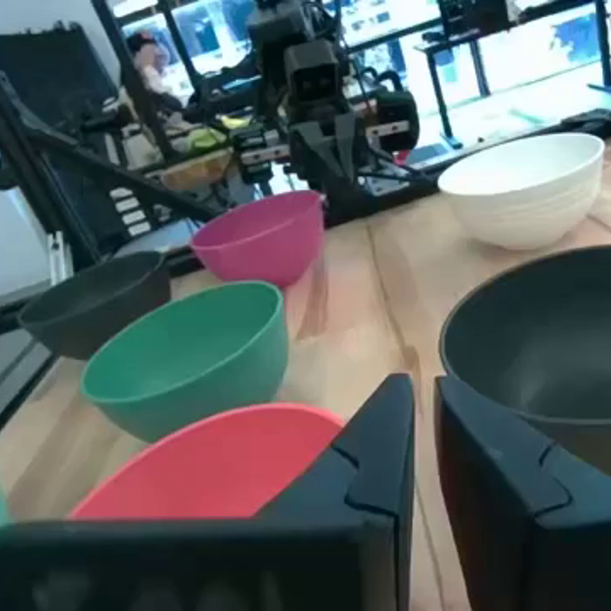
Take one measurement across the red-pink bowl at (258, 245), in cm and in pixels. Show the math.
Physical size ≈ 13.1 cm
Opposite edges: (198, 257), (323, 232)
Apparent size = sqrt((323 - 198)^2 + (257 - 232)^2) = 127 px
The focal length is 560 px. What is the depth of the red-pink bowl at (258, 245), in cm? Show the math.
Distance from the camera = focal length * physical size / apparent size = 560 * 13.1 / 127 = 57.8 cm
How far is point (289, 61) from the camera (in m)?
0.530
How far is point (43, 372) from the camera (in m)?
0.594
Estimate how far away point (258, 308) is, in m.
0.437
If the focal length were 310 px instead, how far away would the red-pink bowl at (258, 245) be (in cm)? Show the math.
Distance from the camera = focal length * physical size / apparent size = 310 * 13.1 / 127 = 32.0 cm
